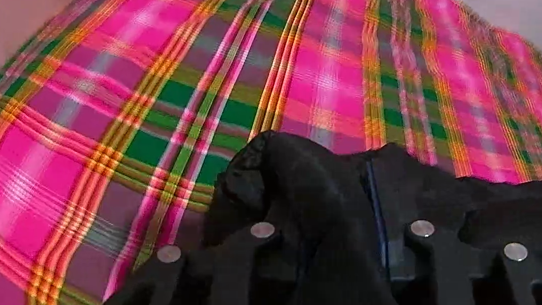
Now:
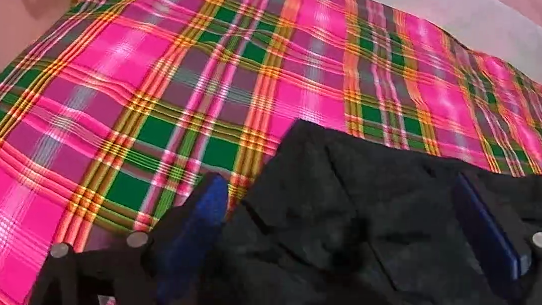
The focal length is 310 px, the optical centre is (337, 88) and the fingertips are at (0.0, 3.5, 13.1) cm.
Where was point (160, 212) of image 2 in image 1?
[179, 168]
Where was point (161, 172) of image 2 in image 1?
[180, 130]
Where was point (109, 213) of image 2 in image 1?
[126, 169]
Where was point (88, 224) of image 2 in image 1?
[105, 179]
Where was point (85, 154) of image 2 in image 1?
[106, 114]
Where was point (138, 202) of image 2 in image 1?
[156, 158]
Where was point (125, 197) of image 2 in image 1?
[144, 153]
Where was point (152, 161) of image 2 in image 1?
[171, 120]
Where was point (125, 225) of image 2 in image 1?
[142, 181]
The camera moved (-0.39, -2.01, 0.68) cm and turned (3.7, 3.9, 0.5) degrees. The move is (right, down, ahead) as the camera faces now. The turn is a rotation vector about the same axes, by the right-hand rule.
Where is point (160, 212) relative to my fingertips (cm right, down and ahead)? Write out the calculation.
Same point in image 1: (179, 168)
Lens distortion: too large to triangulate
Depth by eye ≈ 22.4 cm
Right of the camera ≈ -15.5 cm
Down from the camera ≈ 10.9 cm
From the fingertips = (right, down, depth) - fingertips = (-15.5, 10.9, 22.4) - (0.0, 3.5, 13.1) = (-15.5, 7.4, 9.3) cm
Would the fingertips close on that exact spot? no
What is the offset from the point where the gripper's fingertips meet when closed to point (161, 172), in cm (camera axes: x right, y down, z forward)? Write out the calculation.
Same point in image 1: (180, 130)
Lens distortion: too large to triangulate
Depth by eye ≈ 25.4 cm
Right of the camera ≈ -16.8 cm
Down from the camera ≈ 8.0 cm
From the fingertips = (right, down, depth) - fingertips = (-16.8, 8.0, 25.4) - (0.0, 3.5, 13.1) = (-16.8, 4.5, 12.3) cm
Would the fingertips close on that exact spot? no
